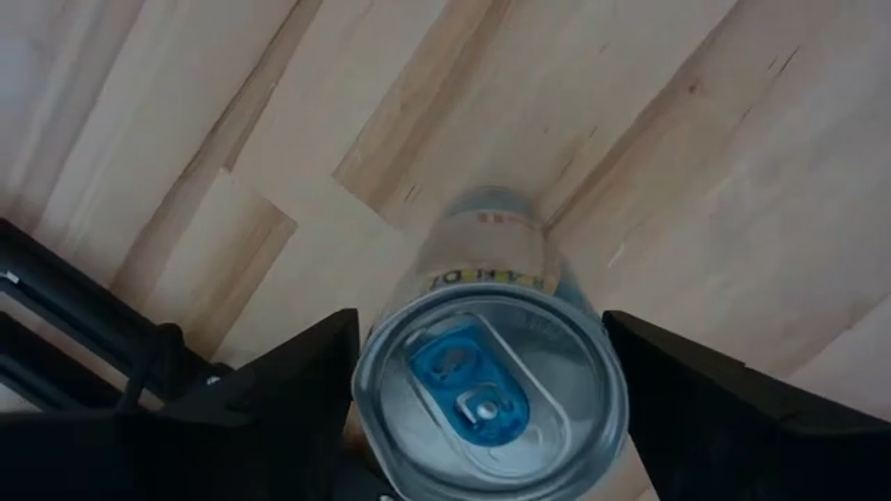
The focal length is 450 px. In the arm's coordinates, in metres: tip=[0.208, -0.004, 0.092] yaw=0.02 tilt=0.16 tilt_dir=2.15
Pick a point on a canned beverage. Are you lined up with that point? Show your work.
Canned beverage: pixel (490, 394)
Going straight down, the gripper lands at: (490, 333)
Offset right in the image ~ 0.000 m
Offset up in the image ~ -0.004 m
Image right, in the arm's axes = (cos(yaw), sin(yaw)) = (cos(0.02), sin(0.02)) = (1.000, 0.020)
Image up, in the arm's axes = (-sin(yaw), cos(yaw)) = (-0.020, 1.000)
Move = offset right * image right + offset up * image up = 0.000 * (1.000, 0.020) + (-0.004) * (-0.020, 1.000) = (0.000, -0.004) m
Goal = tip + move = (0.208, -0.004) + (0.000, -0.004) = (0.208, -0.008) m
Distance to move = sqrt(0.000**2 + (-0.004)**2) = 0.004 m
Lined up (within 0.02 m)? 0.004 < 0.02, so yes
